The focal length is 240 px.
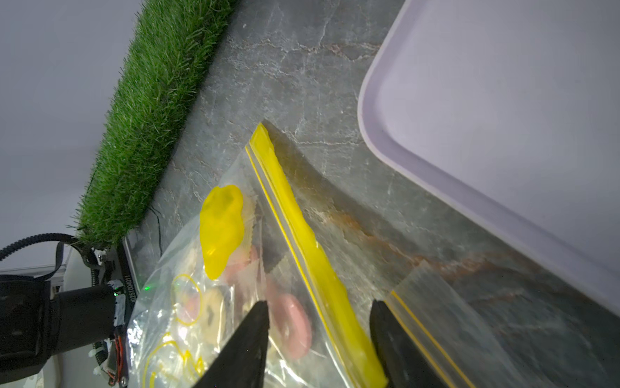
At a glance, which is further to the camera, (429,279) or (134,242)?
(134,242)

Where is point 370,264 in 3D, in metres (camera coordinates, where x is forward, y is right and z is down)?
(0.132, 0.034, 0.036)

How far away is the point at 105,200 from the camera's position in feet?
0.91

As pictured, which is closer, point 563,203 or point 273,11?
point 563,203

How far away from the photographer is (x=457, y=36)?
0.358 ft

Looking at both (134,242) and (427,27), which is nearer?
(427,27)

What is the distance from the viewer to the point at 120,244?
0.37 meters

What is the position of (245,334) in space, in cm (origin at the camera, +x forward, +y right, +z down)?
(7.7, -2.0, 4.1)

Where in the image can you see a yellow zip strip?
[307,239]

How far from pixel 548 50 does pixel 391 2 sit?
0.09 meters

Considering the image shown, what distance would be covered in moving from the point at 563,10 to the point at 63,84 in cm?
58.1

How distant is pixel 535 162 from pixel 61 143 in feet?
2.05

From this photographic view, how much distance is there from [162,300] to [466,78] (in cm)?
23.2

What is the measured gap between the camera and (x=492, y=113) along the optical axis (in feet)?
0.33

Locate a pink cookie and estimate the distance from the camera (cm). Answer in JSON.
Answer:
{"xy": [295, 329], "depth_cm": 12.4}

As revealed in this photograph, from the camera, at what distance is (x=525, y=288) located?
0.306 ft

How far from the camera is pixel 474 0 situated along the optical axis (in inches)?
4.16

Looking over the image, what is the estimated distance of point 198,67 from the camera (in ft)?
0.81

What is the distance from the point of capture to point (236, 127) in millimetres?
220
